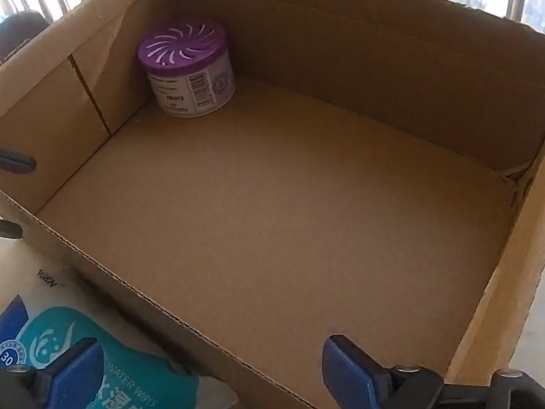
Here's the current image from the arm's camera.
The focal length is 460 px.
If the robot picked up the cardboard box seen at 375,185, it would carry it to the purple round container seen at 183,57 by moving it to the left in the frame.
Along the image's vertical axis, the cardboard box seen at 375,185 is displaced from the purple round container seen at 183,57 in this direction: down.
